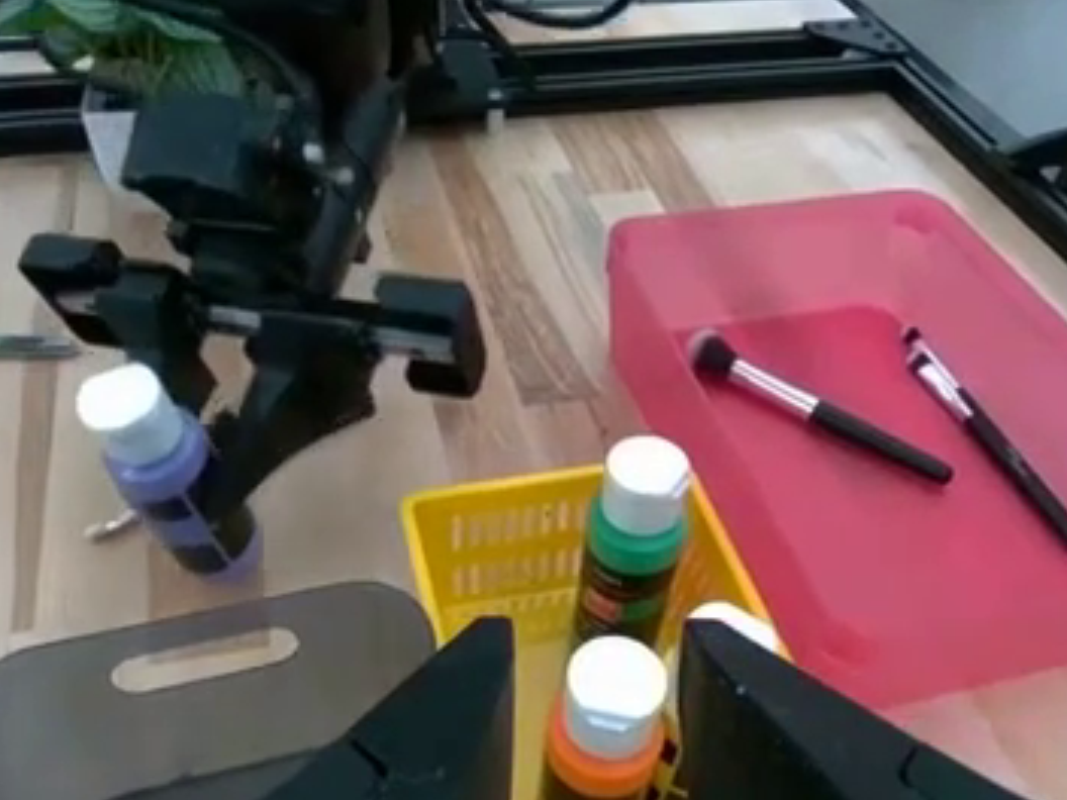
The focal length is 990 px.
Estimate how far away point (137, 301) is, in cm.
36.4
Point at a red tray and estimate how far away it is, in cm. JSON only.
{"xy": [926, 589], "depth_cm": 42.2}
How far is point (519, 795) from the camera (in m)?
0.347
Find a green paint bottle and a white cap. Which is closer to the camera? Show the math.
Green paint bottle: pixel (638, 513), depth ≈ 31.9 cm
White cap: pixel (616, 677), depth ≈ 26.5 cm
Depths: 26.5 < 31.9
Closer to the camera: white cap
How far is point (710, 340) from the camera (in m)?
0.500
